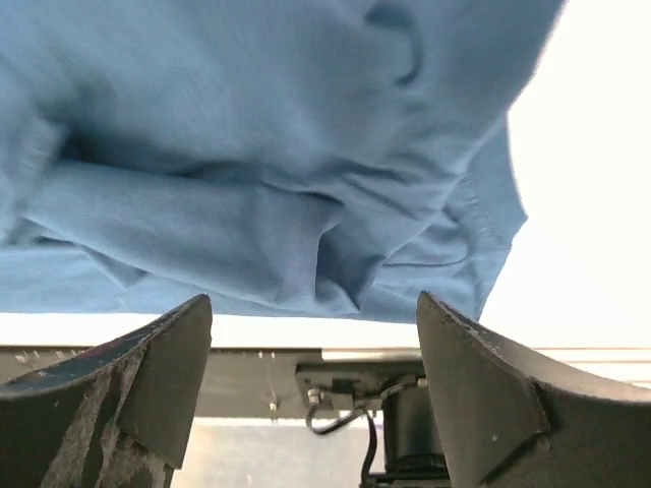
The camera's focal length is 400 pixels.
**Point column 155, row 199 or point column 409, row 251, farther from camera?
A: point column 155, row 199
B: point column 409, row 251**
B: point column 409, row 251

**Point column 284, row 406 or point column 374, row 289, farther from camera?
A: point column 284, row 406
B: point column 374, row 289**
A: point column 284, row 406

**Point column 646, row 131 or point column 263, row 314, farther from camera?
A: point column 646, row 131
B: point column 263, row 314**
B: point column 263, row 314

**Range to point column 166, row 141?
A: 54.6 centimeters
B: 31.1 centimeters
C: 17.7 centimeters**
C: 17.7 centimeters

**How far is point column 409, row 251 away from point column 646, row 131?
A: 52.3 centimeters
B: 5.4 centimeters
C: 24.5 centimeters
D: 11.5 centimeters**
D: 11.5 centimeters

